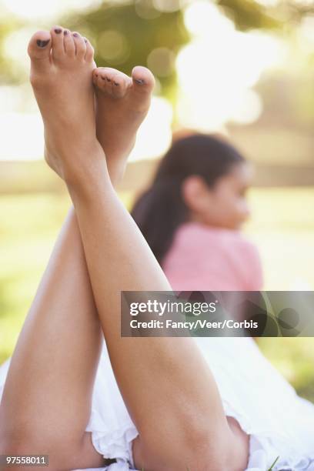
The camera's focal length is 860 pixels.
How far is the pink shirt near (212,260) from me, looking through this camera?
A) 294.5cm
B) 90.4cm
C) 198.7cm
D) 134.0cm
C

